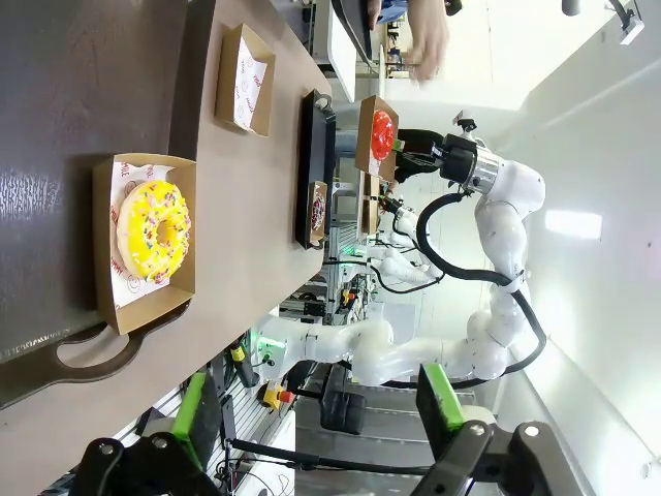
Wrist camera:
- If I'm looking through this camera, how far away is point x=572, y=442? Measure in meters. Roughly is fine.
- 2.2 meters
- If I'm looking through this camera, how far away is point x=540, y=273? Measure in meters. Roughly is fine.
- 3.3 meters
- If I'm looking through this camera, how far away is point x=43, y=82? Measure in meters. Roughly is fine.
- 0.2 meters
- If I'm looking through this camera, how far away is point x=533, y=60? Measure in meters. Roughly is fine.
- 3.6 meters
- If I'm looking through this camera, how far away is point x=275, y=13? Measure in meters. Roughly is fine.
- 0.6 meters
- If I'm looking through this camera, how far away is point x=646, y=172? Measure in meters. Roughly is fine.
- 1.7 meters
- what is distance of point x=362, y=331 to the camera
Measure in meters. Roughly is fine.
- 1.1 meters
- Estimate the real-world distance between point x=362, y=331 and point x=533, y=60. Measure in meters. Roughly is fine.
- 4.2 meters
